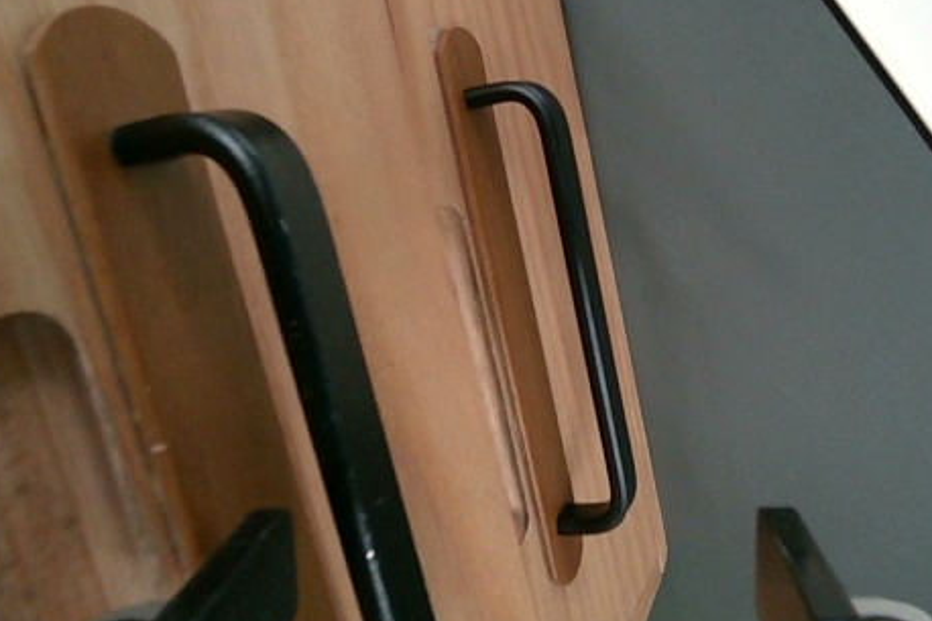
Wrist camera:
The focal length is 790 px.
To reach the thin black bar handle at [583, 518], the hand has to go right.
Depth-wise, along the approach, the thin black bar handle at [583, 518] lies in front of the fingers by 0.133m.
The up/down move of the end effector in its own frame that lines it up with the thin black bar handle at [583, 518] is 0.064m down.
